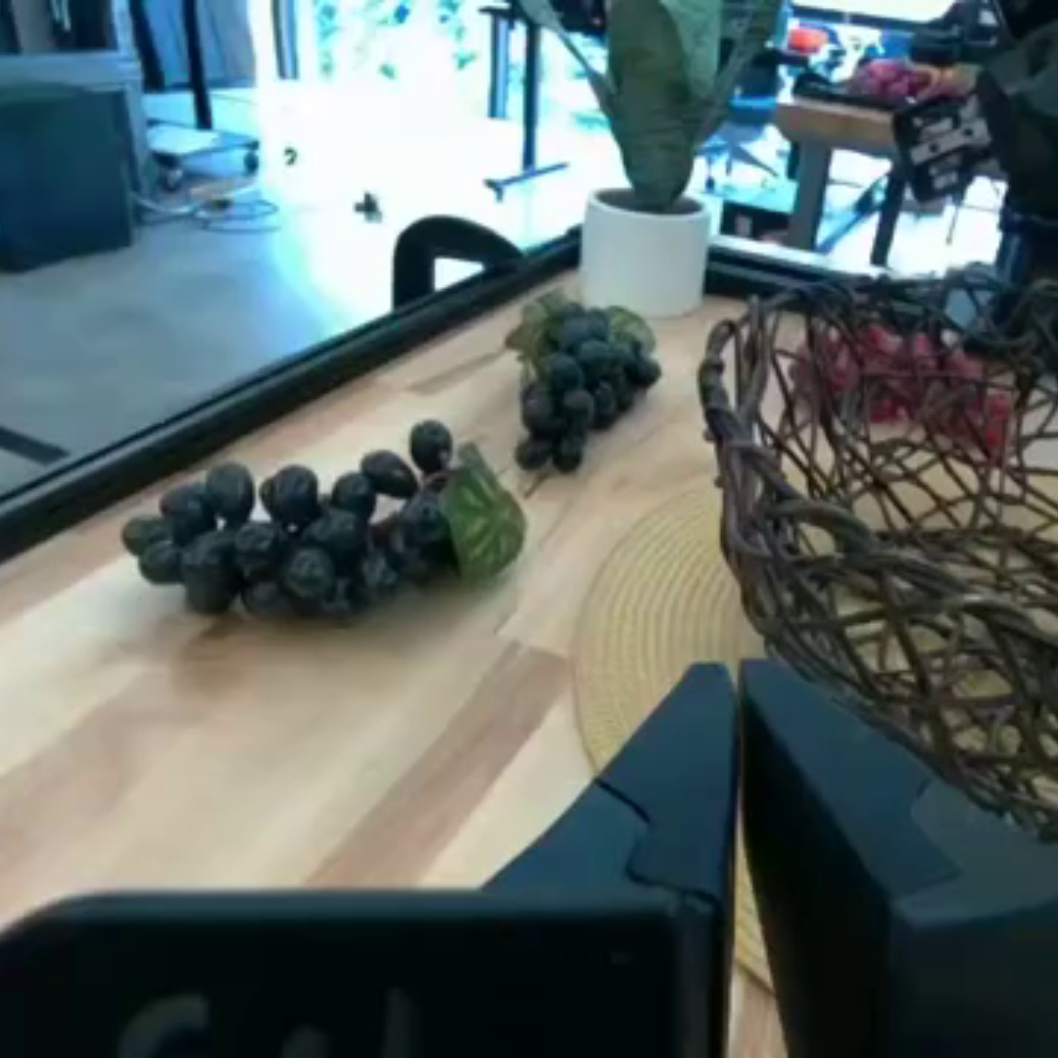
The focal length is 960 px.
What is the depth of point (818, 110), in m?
1.910
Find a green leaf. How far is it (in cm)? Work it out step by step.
Position in the image: (480, 509)
Opposite edges: (465, 444), (499, 572)
Span in the image = √((499 - 465)² + (572 - 444)²) = 132 px
Actual span ≈ 5.3 cm
Distance = focal length × actual span / span in the image = 960 × 5.3 / 132 = 38.5 cm
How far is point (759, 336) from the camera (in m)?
0.372
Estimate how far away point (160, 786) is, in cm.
29.1
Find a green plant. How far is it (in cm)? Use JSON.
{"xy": [665, 86], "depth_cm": 62.1}
